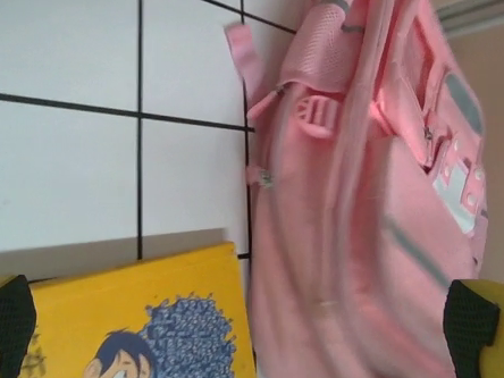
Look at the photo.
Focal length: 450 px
**Which direction, left or right, would the yellow book near x=151, y=333 travel in this view if relocated farther from the gripper on the same side?**
left

**If this photo were printed and then turned round through a half circle, which side would the backpack near x=366, y=176 be on, left or right?**
left

**If the goal is to get the backpack near x=366, y=176 nearer the photo's vertical midline, should I tap its left or right side?**
right

